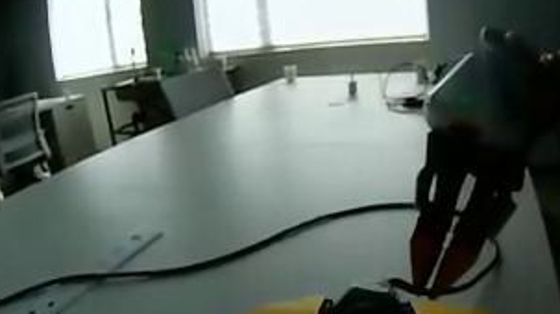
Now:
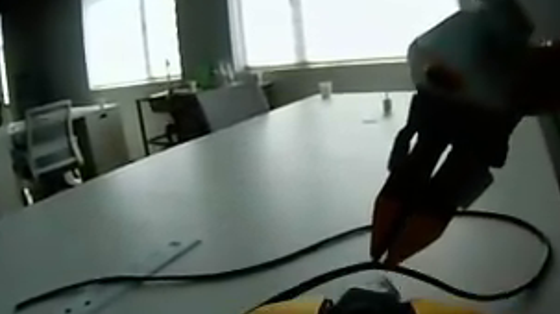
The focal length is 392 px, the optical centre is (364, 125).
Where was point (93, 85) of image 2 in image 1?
[59, 76]
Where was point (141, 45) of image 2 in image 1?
[106, 34]
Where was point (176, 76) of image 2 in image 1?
[141, 64]
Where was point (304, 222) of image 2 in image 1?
[270, 210]
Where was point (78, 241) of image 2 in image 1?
[44, 238]
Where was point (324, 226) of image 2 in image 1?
[291, 214]
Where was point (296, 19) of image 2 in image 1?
[261, 3]
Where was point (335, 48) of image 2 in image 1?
[299, 31]
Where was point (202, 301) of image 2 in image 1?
[168, 298]
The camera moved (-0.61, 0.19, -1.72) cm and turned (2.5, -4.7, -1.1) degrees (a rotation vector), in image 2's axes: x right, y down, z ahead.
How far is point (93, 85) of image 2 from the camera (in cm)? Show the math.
In image 1: (59, 76)
Lens distortion: too large to triangulate
Depth ≈ 429.8 cm
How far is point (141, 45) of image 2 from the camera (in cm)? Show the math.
In image 1: (106, 34)
Lens distortion: too large to triangulate
Depth ≈ 372.6 cm
